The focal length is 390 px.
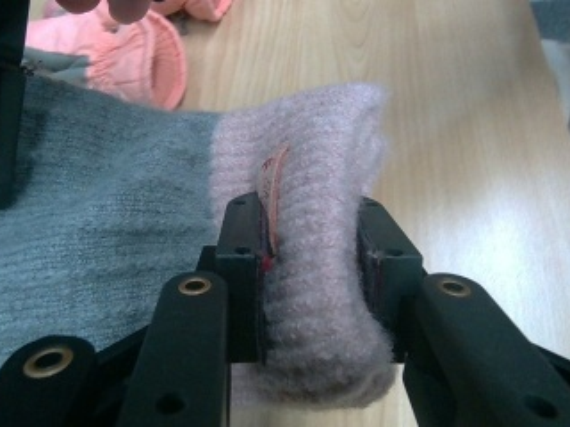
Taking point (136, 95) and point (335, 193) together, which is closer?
point (335, 193)

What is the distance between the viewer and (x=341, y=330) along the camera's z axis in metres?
0.08

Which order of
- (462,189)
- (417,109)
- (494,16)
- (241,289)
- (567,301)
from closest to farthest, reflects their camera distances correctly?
1. (241,289)
2. (567,301)
3. (462,189)
4. (417,109)
5. (494,16)

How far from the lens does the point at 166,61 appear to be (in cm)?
31.1

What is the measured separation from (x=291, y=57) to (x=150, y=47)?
11.1 cm

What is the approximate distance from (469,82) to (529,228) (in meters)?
0.11

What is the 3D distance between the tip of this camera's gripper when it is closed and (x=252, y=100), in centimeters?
21.6

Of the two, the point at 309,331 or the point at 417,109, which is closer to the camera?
the point at 309,331

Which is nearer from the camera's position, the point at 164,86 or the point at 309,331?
the point at 309,331

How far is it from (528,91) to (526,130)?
0.03m

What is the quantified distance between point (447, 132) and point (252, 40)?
183mm

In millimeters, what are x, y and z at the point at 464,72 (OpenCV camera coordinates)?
(127, -101, 282)

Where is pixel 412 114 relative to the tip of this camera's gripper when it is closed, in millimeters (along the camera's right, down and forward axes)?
(85, -77, 160)

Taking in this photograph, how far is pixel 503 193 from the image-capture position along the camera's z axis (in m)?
0.24

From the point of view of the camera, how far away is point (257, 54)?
0.33 m

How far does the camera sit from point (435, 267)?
0.23 m

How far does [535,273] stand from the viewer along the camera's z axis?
0.709 feet

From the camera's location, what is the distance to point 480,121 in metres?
0.26

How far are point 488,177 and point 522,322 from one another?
88mm

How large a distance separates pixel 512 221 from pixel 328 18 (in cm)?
21.8

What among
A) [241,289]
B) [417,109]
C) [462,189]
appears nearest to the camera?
[241,289]

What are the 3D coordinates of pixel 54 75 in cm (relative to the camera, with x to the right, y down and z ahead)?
(-18.5, -11.1, 29.9)

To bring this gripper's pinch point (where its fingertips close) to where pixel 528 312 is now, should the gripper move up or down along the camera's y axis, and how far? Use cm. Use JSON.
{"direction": "down", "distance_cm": 4.4}

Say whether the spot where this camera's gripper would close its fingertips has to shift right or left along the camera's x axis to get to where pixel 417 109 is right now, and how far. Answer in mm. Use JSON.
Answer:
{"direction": "right", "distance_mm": 89}

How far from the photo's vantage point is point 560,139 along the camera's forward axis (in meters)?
0.25

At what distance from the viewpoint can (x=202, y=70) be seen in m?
0.33

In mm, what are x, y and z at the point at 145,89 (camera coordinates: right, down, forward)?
(-102, -91, 277)
